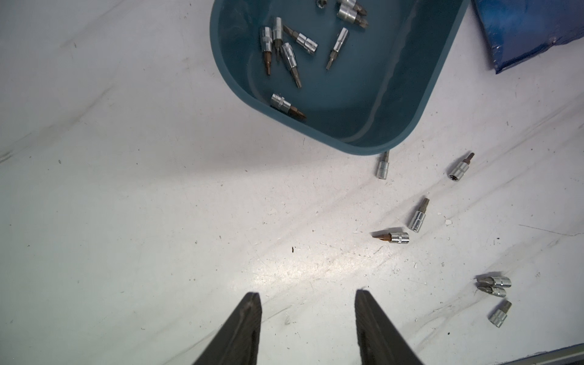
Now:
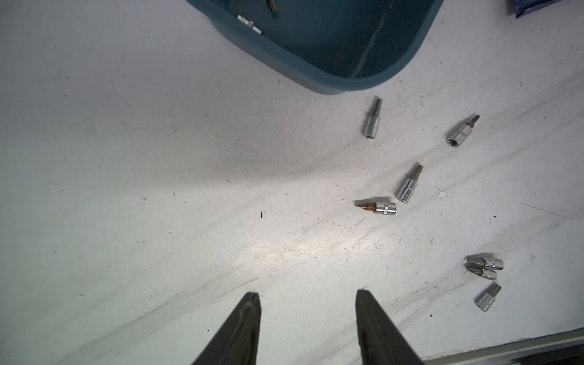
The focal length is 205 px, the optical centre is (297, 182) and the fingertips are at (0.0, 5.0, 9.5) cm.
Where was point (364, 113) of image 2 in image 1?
[376, 158]
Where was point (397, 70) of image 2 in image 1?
[403, 138]
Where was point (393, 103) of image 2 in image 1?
[399, 148]
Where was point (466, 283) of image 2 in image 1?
[478, 301]
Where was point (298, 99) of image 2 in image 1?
[320, 151]
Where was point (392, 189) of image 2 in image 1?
[404, 220]
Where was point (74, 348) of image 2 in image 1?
out of view
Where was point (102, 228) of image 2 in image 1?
[161, 269]
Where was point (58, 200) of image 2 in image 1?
[127, 247]
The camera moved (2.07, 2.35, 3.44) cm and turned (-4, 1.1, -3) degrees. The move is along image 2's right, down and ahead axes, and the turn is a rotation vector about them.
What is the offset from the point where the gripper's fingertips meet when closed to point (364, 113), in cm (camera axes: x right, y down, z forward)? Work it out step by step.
Match in image 1: (376, 158)
Lens distortion: small, but non-square pixels can throw off triangulation
Depth ≈ 18.6 cm
Right of the camera ≈ 6.1 cm
Down from the camera ≈ -5.8 cm
From the fingertips = (right, down, depth) − fingertips = (6.1, -5.8, 18.6) − (0.0, 5.0, 9.5) = (6.1, -10.8, 9.1) cm
Between the fingers? no
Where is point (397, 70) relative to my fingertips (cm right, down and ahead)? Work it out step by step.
Match in image 1: (403, 138)
Lens distortion: small
Corrected for the turn = (403, 138) rotated by (4, -1.1, 3) degrees = (402, 129)
Parallax in y = 129 − 70 = 59 px
Pixels from centre = 129 − 182 = -53 px
Depth = (focal length × move down − pixels from centre × move ahead) / parallax = (205 × 2.35 − (-53) × 3.44) / 59 = (481.75 − (-182.32)) / 59 = 664.07 / 59 = 11.3 cm
Right of the camera ≈ 5.5 cm
Down from the camera ≈ -5.8 cm
From the fingertips = (right, down, depth) − fingertips = (5.5, -5.8, 11.3) − (0.0, 5.0, 9.5) = (5.5, -10.8, 1.8) cm
Between the fingers? no
